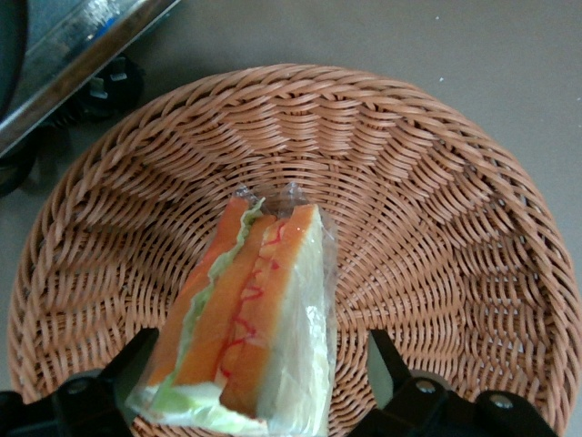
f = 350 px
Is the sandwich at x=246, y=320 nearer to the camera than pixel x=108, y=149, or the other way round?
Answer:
the sandwich at x=246, y=320
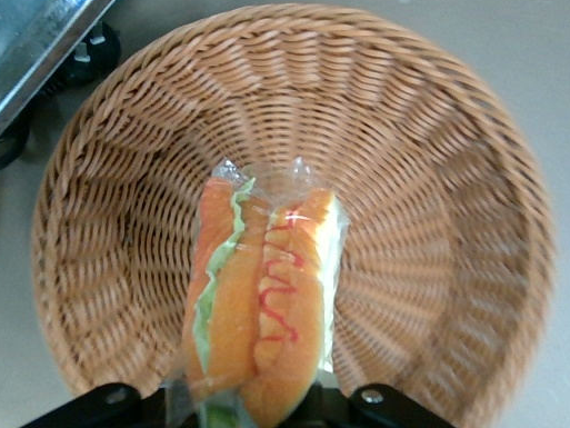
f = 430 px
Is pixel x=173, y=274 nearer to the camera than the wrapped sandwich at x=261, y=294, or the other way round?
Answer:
the wrapped sandwich at x=261, y=294
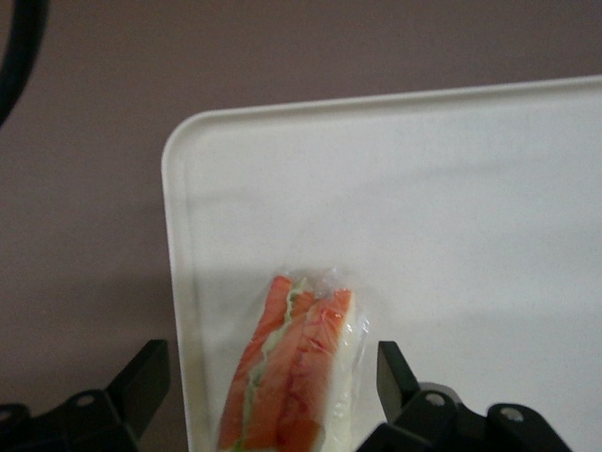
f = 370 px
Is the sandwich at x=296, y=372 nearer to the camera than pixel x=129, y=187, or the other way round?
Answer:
the sandwich at x=296, y=372
